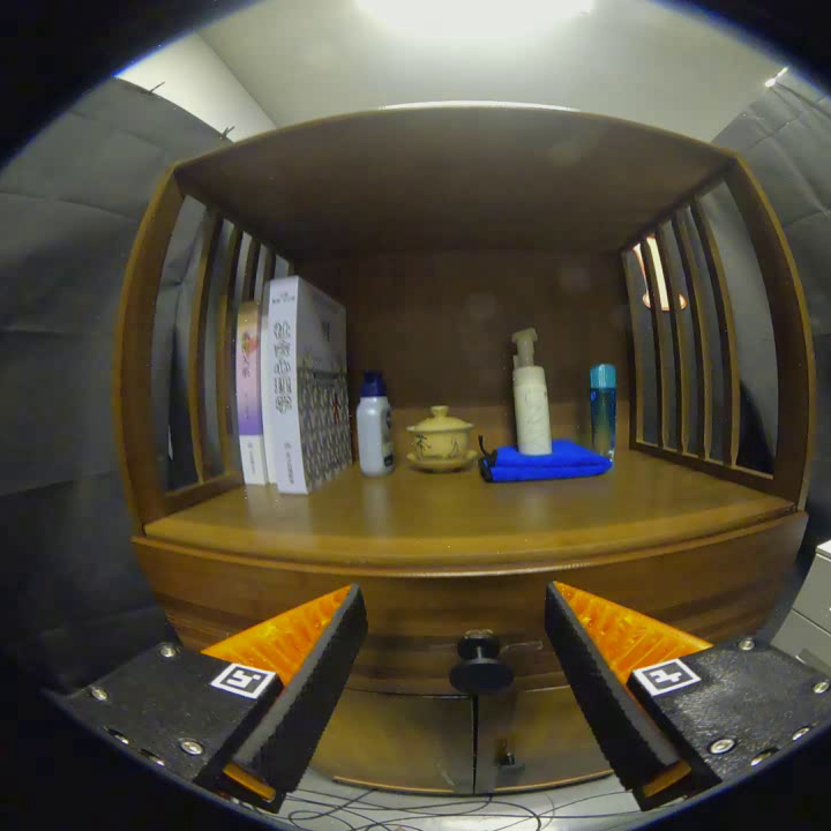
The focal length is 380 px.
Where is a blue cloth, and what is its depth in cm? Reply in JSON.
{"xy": [573, 463], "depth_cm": 39.1}
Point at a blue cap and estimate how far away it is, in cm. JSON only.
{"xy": [604, 373], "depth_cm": 44.8}
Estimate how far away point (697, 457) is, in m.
0.366
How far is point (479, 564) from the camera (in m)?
0.214
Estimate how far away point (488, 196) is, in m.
0.356
